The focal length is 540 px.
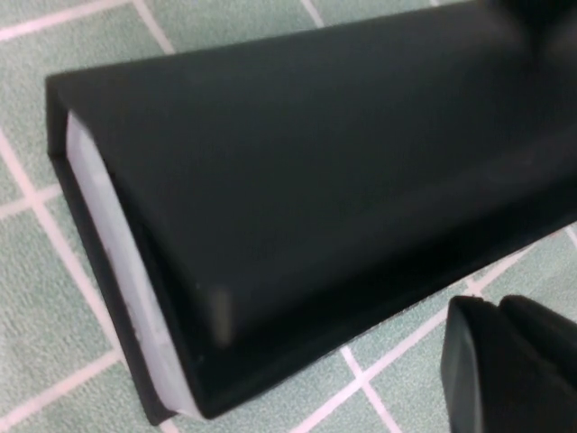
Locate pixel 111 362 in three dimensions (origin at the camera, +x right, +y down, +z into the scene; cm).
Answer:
(-4.3, 3.4, 13.5)

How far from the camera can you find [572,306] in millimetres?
203

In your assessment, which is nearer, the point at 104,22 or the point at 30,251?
the point at 30,251

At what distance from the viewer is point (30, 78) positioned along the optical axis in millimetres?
142

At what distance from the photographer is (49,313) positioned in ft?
0.431

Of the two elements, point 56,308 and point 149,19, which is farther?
point 149,19

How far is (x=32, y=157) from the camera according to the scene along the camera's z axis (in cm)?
13.7

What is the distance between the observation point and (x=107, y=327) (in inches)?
5.36

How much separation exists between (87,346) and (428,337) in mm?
103

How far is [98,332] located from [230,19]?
10.1 cm

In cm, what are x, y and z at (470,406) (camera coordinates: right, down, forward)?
(2.3, 2.2, 6.7)

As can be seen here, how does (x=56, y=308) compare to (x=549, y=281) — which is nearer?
(x=56, y=308)

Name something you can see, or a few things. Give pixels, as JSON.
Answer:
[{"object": "case", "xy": [297, 180]}]

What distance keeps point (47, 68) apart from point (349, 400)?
125mm

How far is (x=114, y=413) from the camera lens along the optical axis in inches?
5.23

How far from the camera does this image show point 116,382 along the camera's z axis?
0.135 meters

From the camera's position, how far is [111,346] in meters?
0.136

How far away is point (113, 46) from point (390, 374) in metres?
0.126
